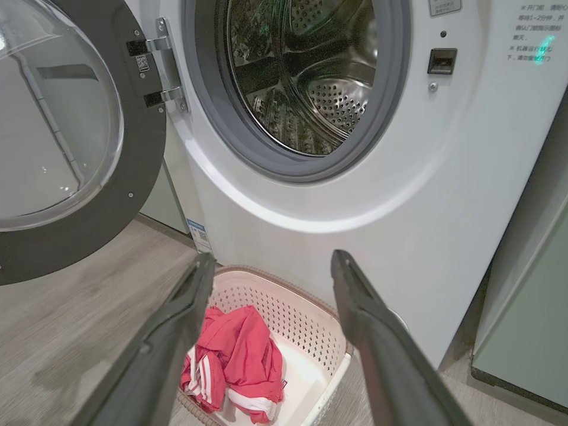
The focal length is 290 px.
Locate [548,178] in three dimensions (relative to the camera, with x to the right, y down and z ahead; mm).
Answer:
(258, -34, 288)

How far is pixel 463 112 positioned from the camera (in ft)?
0.91

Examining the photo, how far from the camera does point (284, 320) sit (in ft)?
1.79

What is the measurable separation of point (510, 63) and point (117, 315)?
0.81 meters

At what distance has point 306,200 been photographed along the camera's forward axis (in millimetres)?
471

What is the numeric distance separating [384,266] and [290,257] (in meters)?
0.18

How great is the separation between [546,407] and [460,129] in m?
0.49

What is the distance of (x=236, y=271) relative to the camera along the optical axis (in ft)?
1.79

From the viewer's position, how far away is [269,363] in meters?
0.48

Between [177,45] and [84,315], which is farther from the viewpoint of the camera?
[84,315]

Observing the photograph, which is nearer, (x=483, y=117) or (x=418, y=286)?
(x=483, y=117)

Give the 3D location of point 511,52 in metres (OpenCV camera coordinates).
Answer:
(0.178, -0.126, 0.228)

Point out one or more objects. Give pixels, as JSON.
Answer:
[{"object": "washing machine door", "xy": [10, 130]}]

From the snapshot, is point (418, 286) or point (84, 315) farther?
point (84, 315)

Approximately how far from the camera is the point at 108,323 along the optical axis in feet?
2.12

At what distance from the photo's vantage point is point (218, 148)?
0.52m

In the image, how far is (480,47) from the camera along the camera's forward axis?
0.24 meters

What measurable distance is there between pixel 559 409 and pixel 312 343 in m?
0.39
